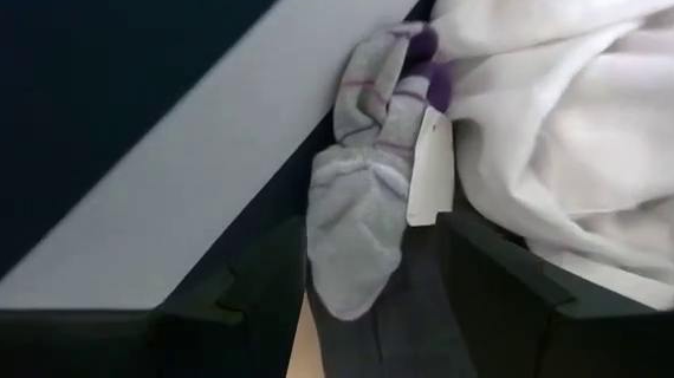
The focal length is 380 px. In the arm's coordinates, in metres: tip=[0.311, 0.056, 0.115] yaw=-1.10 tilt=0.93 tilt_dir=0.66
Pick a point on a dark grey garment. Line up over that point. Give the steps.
Dark grey garment: pixel (400, 343)
Going straight down, the gripper lands at: (404, 300)
Gap right in the image ≈ -0.003 m
Gap up in the image ≈ -0.017 m
Image right, in the arm's axes = (cos(yaw), sin(yaw)) = (cos(-1.10), sin(-1.10)) = (0.454, -0.891)
Image up, in the arm's axes = (-sin(yaw), cos(yaw)) = (0.891, 0.454)
Move = gap right * image right + gap up * image up = -0.003 * (0.454, -0.891) + (-0.017) * (0.891, 0.454) = (-0.017, -0.005) m
Goal = tip + move = (0.311, 0.056) + (-0.017, -0.005) = (0.294, 0.051) m
Length of the move = sqrt((-0.017)^2 + (-0.005)^2) = 0.018 m
Lined up already (within 0.02 m)? 0.018 < 0.02, so yes
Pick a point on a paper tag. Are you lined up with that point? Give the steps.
Paper tag: pixel (432, 183)
Going straight down, the gripper lands at: (404, 300)
Gap right in the image ≈ 0.020 m
Gap up in the image ≈ 0.041 m
Image right, in the arm's axes = (cos(yaw), sin(yaw)) = (cos(-1.10), sin(-1.10)) = (0.454, -0.891)
Image up, in the arm's axes = (-sin(yaw), cos(yaw)) = (0.891, 0.454)
Move = gap right * image right + gap up * image up = 0.020 * (0.454, -0.891) + 0.041 * (0.891, 0.454) = (0.046, 0.001) m
Goal = tip + move = (0.311, 0.056) + (0.046, 0.001) = (0.357, 0.057) m
Length of the move = sqrt(0.046^2 + 0.001^2) = 0.046 m
Lined up (within 0.02 m)? 0.046 >= 0.02, so no
